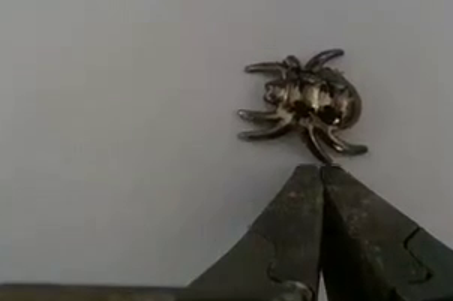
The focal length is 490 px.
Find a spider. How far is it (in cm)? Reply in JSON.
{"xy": [303, 105], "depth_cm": 10.9}
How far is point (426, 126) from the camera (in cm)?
11.2
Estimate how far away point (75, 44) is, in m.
0.108
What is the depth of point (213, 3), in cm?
11.3
